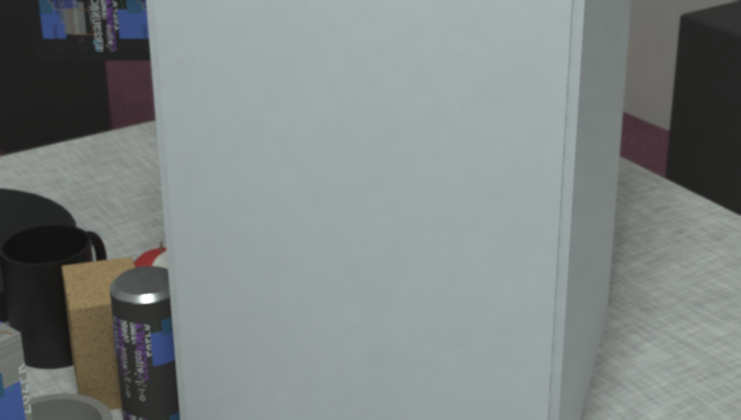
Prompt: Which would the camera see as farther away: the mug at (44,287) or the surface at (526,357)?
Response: The mug at (44,287).

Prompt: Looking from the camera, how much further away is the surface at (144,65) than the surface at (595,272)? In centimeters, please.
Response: 329.8 cm.

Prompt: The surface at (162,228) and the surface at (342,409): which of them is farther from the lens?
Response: The surface at (162,228).

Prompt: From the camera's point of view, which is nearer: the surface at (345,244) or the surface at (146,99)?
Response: The surface at (345,244).

